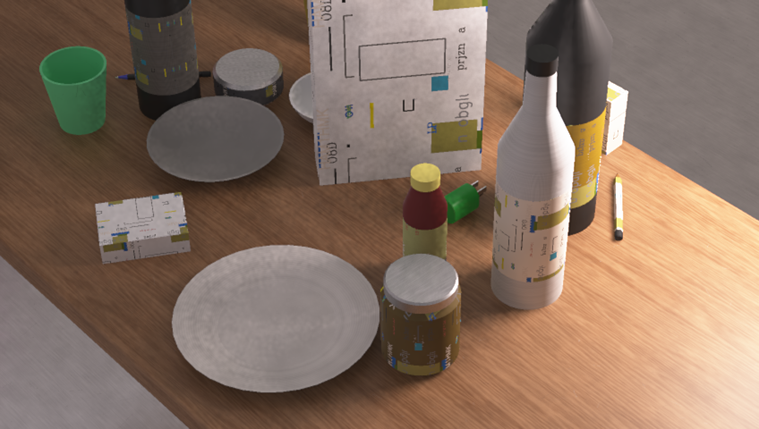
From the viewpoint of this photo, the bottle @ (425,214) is 1.61m away.
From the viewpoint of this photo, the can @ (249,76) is 1.90m away.
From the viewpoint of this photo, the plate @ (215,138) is 1.86m away.
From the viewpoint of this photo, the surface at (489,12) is 3.24m away.
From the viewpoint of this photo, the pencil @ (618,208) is 1.76m away.
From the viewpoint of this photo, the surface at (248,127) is 1.87m away.
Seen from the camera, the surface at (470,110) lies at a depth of 1.76m.
